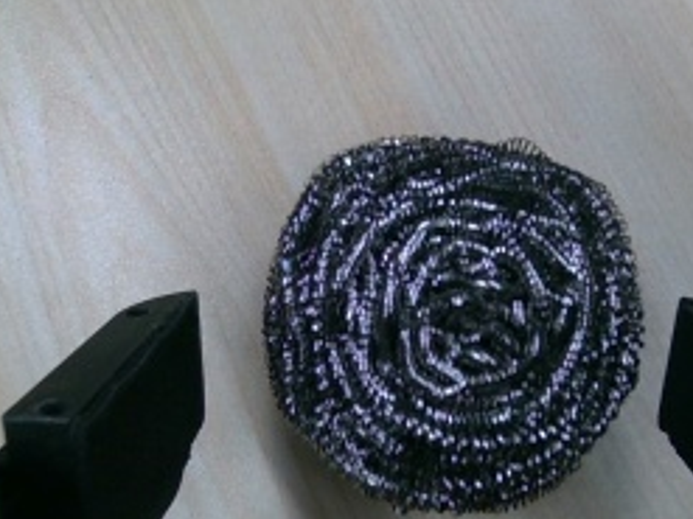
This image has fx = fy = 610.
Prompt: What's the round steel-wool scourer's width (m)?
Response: 0.056 m

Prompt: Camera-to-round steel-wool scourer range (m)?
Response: 0.087 m

